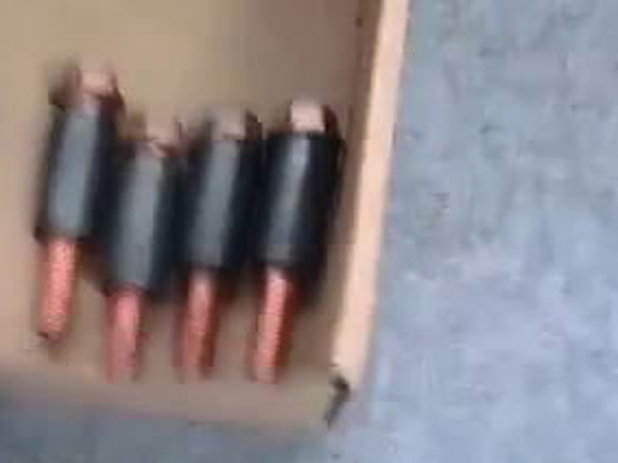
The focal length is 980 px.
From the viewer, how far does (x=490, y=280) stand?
25.3 cm

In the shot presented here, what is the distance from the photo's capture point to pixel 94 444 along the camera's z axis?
0.236 meters

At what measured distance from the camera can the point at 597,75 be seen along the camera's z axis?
275 mm

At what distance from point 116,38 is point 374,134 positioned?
111 mm

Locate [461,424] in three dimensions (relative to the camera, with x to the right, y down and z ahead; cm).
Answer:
(3.7, 4.7, 23.9)

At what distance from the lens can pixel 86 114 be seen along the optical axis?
253mm

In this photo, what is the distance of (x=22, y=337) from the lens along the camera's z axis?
0.243 meters

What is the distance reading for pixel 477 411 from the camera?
241 mm

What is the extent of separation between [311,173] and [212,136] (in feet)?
0.086

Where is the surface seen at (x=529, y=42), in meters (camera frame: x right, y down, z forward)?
(0.058, -0.050, 0.278)

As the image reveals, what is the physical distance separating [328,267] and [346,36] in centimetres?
7.5

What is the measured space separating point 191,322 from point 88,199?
0.041 metres

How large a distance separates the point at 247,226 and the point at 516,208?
70 millimetres

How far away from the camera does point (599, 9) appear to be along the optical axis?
11.10 inches

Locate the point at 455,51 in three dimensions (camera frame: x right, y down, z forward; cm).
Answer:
(3.9, -4.8, 27.7)

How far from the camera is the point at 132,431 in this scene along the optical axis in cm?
23.6

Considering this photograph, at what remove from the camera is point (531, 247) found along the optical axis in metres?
0.256
